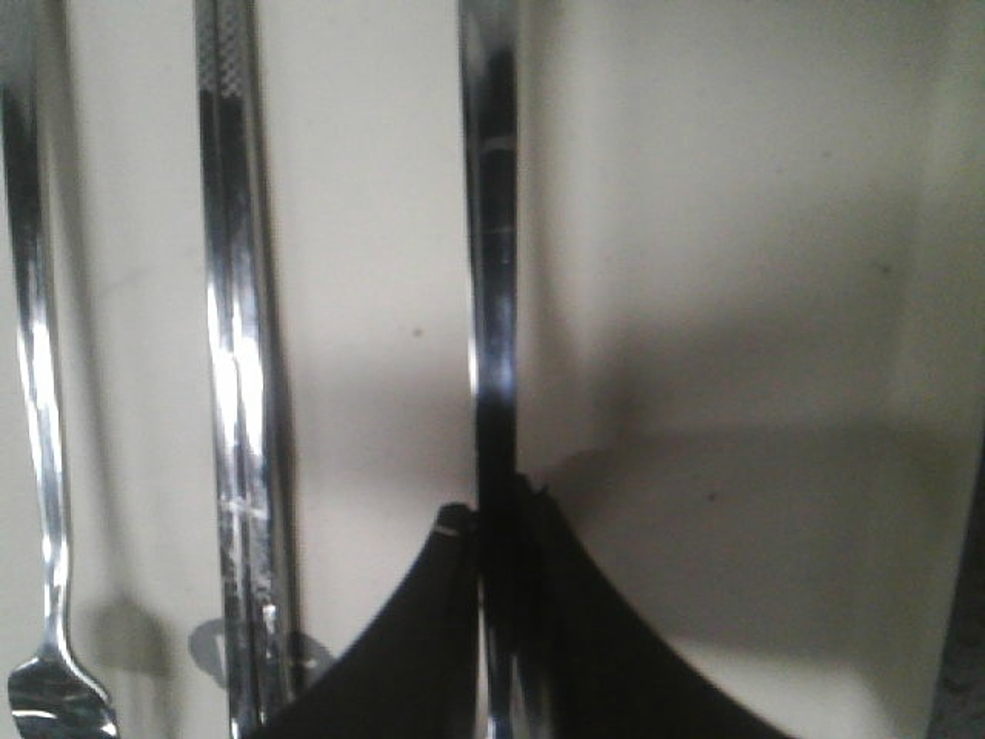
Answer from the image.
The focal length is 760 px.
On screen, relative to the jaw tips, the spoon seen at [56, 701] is lower.
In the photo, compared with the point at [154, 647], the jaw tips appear higher.
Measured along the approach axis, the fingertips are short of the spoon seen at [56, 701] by 1.4 centimetres.
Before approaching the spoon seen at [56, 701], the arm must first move 8.5 centimetres left and 4.3 centimetres down.
